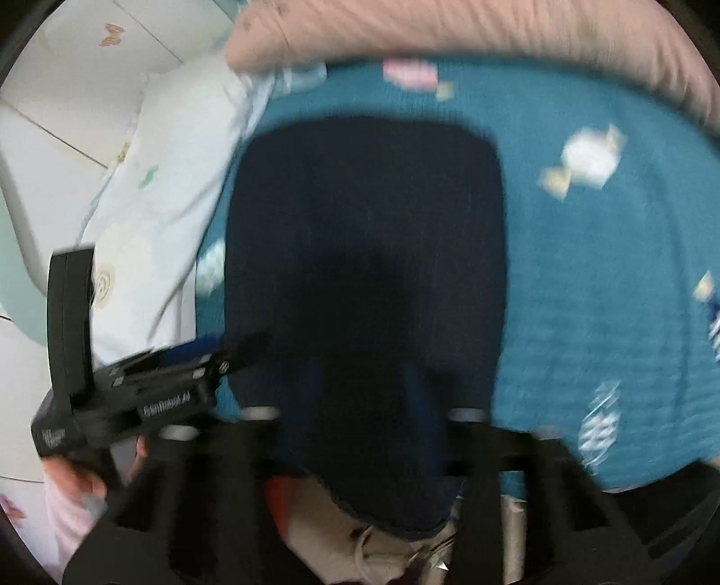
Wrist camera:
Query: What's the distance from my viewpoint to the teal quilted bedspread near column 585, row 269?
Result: Around 8 inches.
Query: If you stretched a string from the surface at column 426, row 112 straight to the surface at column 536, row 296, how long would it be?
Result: Best guess: 10 inches.
